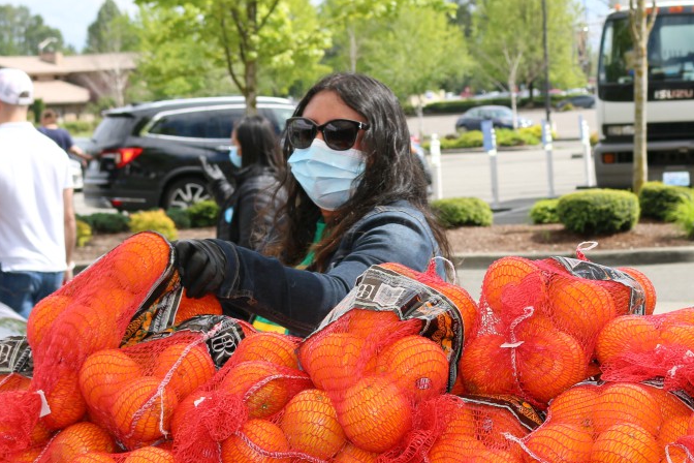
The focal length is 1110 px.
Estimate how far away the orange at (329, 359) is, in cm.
196.0
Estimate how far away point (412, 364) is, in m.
1.918
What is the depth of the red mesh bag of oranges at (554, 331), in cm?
206.4
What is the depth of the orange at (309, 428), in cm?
190.3
